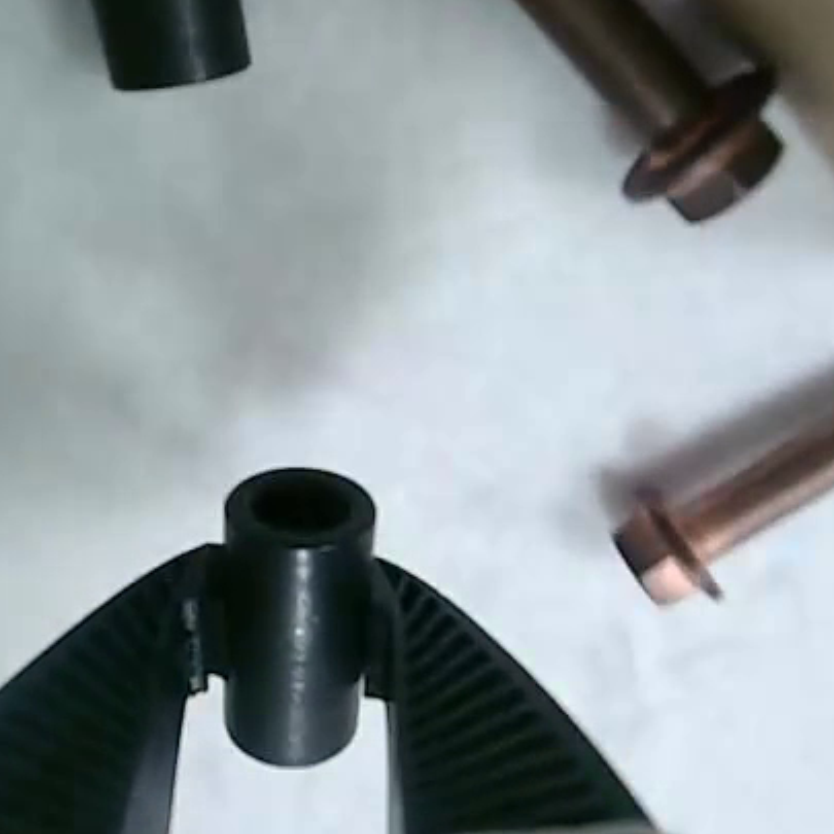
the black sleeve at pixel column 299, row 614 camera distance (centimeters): 11.6
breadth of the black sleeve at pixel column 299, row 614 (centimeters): 2.7
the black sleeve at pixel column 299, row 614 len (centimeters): 4.0
